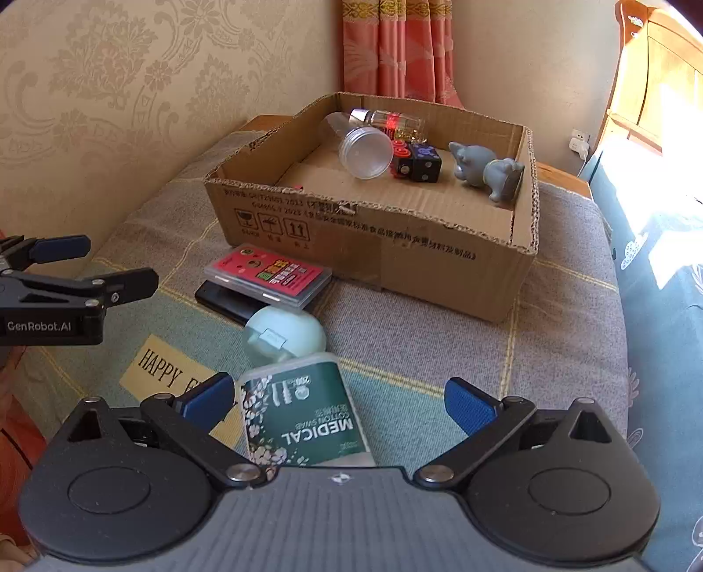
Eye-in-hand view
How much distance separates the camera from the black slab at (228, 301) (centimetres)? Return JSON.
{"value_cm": 25.0}
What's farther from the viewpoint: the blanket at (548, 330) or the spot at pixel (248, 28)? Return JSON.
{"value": "spot at pixel (248, 28)"}
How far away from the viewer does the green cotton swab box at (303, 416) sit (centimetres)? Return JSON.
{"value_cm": 15.9}
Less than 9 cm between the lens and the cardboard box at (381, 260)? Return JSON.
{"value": false}
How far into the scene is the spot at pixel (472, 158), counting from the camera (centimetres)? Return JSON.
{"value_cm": 28.3}
